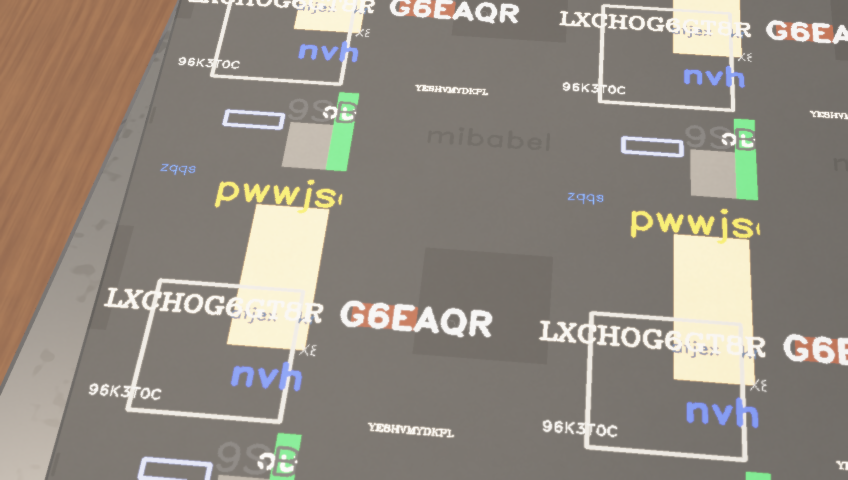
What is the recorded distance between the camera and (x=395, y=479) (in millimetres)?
254

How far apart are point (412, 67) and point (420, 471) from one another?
95mm

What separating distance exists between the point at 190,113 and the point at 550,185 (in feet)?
0.246

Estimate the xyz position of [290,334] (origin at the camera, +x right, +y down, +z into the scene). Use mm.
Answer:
(-24, 17, 272)

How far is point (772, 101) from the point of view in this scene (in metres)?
0.305

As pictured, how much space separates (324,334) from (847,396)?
0.307 feet

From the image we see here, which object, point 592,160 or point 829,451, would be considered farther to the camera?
point 592,160

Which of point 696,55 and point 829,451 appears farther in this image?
point 696,55

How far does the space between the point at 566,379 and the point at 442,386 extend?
0.87 inches

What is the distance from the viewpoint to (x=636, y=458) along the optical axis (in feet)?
0.840

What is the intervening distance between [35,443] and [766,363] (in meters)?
0.162

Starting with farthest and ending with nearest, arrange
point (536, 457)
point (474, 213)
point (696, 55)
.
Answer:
point (696, 55) → point (474, 213) → point (536, 457)

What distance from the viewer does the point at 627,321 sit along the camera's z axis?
0.896ft

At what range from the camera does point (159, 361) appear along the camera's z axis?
26.9 centimetres

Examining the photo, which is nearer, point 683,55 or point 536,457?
point 536,457

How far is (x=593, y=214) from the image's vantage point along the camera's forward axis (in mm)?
288

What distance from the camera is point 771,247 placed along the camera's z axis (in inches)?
11.14

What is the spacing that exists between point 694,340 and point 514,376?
34 mm

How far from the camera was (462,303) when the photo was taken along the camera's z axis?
0.905 feet

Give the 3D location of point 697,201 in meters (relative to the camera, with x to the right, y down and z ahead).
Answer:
(0.053, -0.007, 0.290)

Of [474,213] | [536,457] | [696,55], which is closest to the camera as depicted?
[536,457]

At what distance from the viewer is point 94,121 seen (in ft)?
4.755

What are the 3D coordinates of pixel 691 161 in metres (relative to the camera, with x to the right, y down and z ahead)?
(0.053, -0.016, 0.296)
